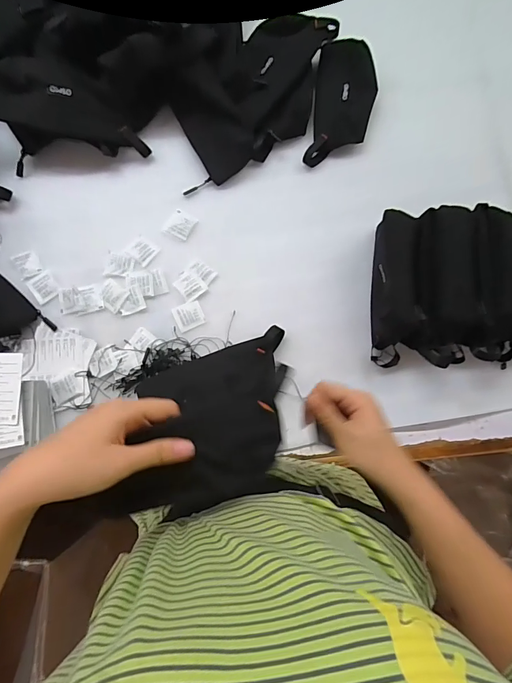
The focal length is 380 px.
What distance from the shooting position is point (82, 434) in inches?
10.88

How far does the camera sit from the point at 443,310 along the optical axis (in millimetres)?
490

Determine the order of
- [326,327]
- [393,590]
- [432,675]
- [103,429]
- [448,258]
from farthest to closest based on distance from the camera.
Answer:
[326,327]
[448,258]
[103,429]
[393,590]
[432,675]

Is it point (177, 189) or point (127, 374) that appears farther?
point (177, 189)

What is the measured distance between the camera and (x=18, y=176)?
610mm

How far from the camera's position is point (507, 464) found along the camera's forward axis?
1031mm

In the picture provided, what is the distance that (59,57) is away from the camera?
0.59 m

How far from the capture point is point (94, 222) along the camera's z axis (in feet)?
1.97

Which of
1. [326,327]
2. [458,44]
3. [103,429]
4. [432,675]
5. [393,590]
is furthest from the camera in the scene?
[458,44]

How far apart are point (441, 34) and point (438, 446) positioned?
681mm

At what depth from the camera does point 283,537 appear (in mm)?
289

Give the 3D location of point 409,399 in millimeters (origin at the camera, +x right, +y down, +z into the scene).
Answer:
(221, 84, 553)

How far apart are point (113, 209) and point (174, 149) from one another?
0.14 metres

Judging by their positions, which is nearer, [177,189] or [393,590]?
[393,590]

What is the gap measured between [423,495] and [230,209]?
0.47 meters

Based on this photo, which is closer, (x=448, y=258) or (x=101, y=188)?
(x=448, y=258)

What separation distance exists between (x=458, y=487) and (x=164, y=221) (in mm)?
948

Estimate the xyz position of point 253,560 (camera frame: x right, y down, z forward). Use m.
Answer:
(-0.002, 0.153, 0.268)

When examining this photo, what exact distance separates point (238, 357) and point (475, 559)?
34.1 centimetres

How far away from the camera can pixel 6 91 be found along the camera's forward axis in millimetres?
537

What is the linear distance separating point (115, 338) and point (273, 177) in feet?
1.16

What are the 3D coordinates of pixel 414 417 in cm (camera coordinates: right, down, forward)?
(22.9, 11.0, 55.3)

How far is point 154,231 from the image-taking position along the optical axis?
0.59 meters
